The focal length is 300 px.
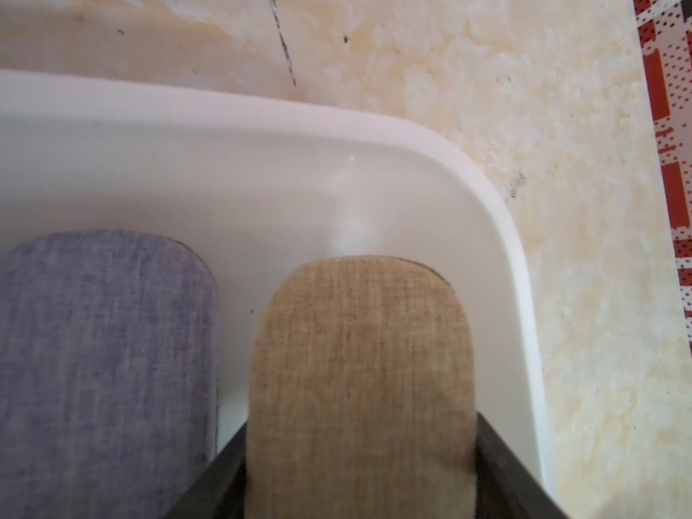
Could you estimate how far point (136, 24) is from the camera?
0.121 m

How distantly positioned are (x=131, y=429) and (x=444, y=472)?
0.079 meters

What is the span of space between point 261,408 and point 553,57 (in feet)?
0.938

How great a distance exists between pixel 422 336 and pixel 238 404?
3.57 inches

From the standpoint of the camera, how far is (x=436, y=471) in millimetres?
69

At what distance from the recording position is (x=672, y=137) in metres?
0.307

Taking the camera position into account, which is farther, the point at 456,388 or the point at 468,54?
the point at 468,54

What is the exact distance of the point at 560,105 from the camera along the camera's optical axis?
217mm

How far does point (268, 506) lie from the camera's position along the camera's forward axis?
2.65 inches

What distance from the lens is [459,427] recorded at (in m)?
0.071

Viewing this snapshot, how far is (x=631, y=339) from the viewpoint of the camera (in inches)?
9.50

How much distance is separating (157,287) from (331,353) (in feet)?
0.168

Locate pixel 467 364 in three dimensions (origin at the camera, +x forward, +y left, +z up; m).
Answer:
(0.073, -0.030, -0.024)

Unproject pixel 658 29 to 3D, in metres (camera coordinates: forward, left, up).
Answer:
(0.298, -0.328, 0.227)

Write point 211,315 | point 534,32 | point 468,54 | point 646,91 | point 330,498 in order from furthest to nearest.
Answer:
point 646,91 → point 534,32 → point 468,54 → point 211,315 → point 330,498

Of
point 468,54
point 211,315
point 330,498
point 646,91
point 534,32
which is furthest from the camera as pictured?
point 646,91

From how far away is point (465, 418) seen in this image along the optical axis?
7.1 cm

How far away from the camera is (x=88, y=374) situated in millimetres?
78

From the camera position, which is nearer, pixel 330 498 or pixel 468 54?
pixel 330 498

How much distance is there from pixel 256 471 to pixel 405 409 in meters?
0.036

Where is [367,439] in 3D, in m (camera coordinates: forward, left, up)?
(0.068, -0.005, -0.039)

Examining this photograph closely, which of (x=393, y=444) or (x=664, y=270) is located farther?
(x=664, y=270)

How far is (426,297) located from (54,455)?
0.315 ft
